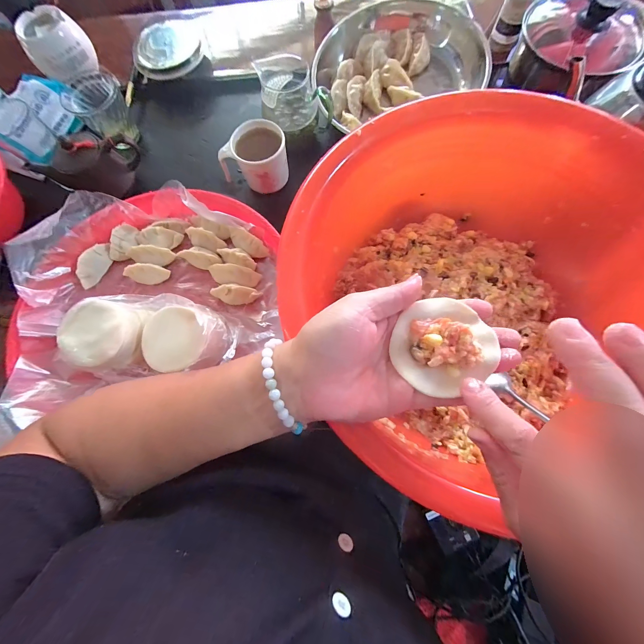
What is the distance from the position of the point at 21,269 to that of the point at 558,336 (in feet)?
1.80

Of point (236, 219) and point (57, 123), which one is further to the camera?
point (57, 123)

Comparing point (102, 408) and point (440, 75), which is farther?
point (440, 75)

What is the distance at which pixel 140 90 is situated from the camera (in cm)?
50.5

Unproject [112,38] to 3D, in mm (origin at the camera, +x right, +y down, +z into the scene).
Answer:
(-412, -556, 549)

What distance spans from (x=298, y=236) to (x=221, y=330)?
0.512 ft

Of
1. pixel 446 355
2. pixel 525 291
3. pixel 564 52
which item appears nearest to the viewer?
pixel 446 355

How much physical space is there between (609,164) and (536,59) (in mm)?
237

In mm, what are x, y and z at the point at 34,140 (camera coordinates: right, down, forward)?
(-467, -294, 454)

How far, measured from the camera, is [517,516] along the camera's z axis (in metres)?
0.16

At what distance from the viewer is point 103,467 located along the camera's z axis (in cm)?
20.1

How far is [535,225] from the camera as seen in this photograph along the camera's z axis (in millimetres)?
378

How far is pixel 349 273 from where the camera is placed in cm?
36.4

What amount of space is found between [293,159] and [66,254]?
1.166 ft

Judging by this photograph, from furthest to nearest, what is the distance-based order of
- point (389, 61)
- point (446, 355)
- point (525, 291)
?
point (389, 61), point (525, 291), point (446, 355)

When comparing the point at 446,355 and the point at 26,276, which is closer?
the point at 446,355

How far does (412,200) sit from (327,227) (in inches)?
6.30

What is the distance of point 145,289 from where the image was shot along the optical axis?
16.23 inches

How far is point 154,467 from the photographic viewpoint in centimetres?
20.8

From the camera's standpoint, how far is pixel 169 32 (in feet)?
1.58

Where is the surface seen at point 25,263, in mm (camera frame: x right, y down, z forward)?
(-379, -75, 358)

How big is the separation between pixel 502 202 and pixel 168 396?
45.8 centimetres

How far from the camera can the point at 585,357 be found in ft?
0.42
